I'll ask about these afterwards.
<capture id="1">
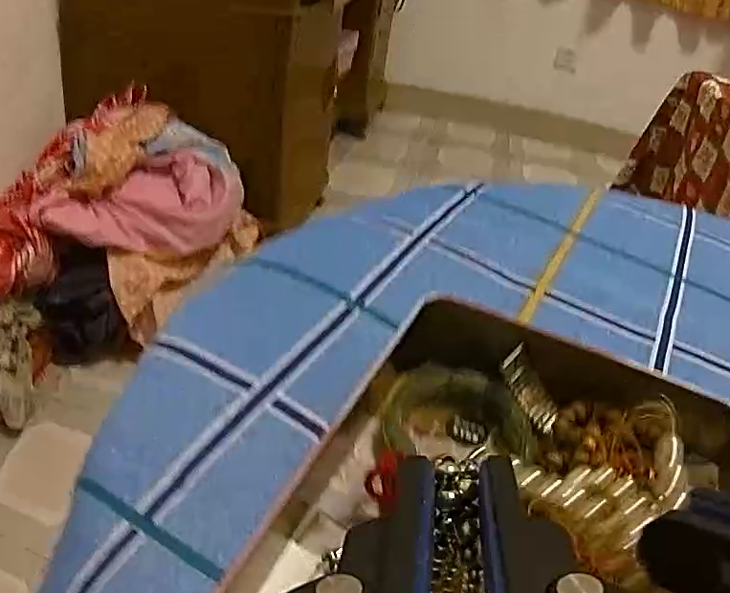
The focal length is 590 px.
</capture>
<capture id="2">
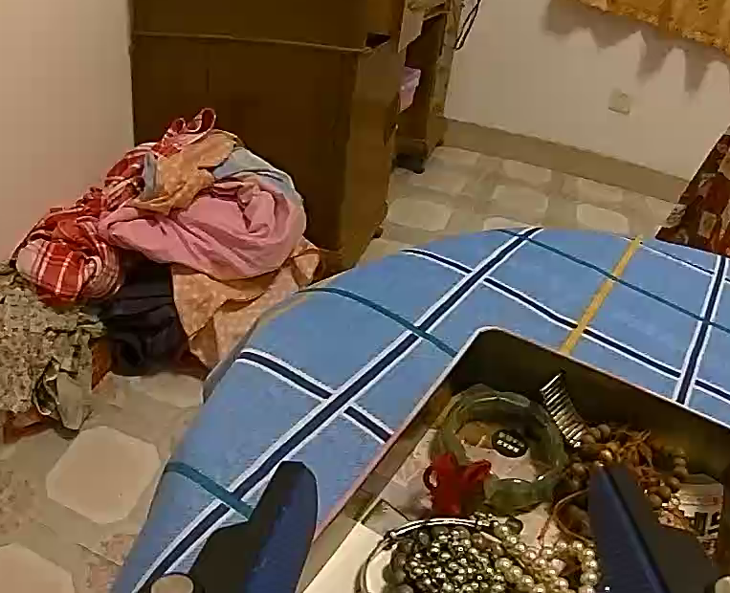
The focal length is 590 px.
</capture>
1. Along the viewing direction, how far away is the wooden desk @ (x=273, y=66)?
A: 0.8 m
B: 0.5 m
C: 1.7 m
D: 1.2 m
D
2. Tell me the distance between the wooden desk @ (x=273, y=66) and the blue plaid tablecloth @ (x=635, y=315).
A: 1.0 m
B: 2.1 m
A
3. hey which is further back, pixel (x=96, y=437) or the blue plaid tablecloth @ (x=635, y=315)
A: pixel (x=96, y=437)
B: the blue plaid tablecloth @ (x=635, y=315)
A
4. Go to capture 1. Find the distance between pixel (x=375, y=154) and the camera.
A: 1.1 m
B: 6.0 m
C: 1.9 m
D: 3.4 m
C
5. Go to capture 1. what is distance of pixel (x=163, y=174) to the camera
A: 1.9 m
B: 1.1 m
B
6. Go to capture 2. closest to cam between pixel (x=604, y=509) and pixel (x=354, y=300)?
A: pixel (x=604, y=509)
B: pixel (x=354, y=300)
A
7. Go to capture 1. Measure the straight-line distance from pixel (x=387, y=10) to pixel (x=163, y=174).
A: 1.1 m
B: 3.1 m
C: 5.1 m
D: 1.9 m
A
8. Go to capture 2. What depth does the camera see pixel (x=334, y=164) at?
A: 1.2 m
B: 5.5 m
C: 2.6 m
A
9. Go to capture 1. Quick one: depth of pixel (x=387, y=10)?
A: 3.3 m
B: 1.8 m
B
